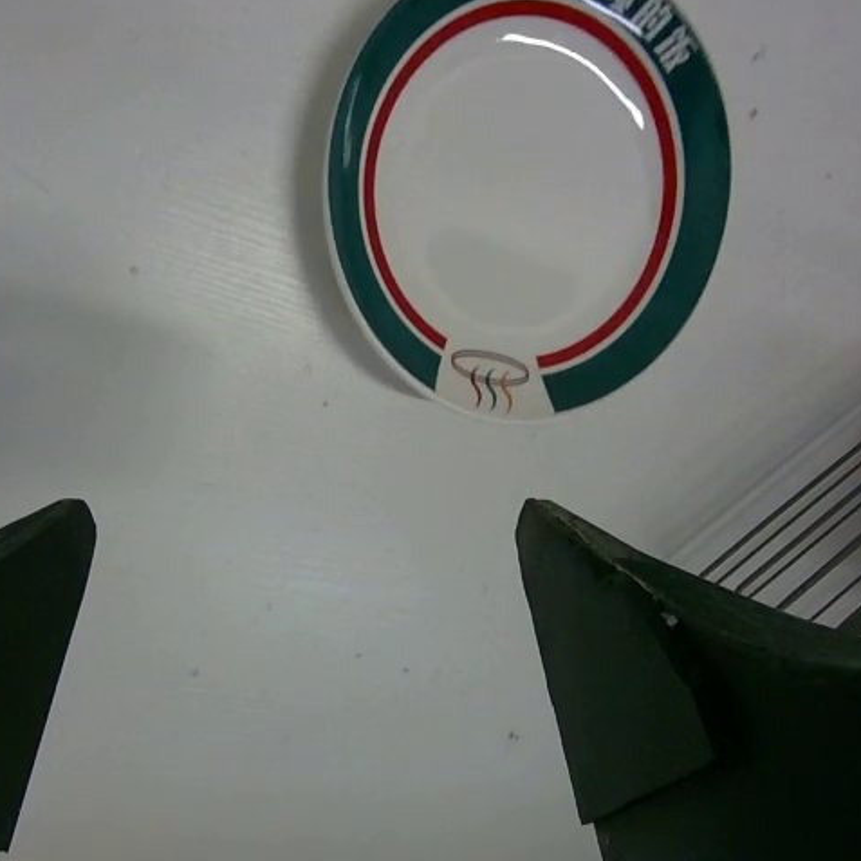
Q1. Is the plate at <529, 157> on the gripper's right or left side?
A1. right

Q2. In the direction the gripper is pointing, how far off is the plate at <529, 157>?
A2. 8.1 in

